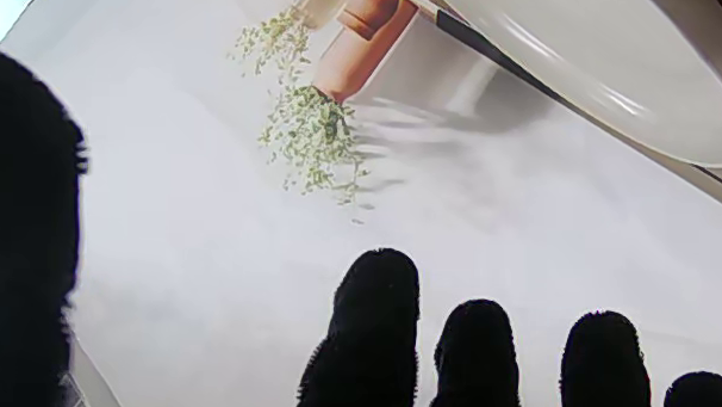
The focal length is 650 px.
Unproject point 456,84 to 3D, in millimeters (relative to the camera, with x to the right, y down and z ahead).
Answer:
(117, -143, 776)

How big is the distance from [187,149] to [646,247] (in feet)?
2.068

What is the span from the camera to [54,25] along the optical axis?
1.189 m

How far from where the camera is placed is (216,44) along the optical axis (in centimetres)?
98.6

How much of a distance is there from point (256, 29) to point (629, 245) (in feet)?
1.973

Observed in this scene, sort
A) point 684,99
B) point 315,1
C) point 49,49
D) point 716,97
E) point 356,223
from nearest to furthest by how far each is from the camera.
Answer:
1. point 716,97
2. point 684,99
3. point 356,223
4. point 315,1
5. point 49,49

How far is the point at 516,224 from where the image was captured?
69.4cm

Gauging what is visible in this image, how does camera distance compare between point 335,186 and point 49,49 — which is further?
point 49,49

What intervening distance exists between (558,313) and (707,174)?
19.7 centimetres

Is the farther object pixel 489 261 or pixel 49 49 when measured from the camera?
pixel 49 49

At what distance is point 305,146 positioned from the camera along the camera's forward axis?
2.812 ft

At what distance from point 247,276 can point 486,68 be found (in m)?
0.391

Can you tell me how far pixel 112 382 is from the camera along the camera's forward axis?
2.900 ft

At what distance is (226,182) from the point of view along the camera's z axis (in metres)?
0.899

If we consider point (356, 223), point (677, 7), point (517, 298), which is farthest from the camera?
point (356, 223)

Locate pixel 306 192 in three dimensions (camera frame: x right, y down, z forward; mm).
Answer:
(-65, -13, 834)

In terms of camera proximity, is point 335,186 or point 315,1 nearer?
point 335,186

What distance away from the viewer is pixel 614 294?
0.622 metres

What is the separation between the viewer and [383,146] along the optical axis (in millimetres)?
802

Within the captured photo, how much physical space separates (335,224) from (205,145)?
253 mm

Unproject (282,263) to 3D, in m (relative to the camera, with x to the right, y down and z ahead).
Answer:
(-0.093, 0.074, 0.819)

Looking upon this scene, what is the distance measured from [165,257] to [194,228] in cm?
5.7

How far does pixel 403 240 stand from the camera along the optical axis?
751 millimetres
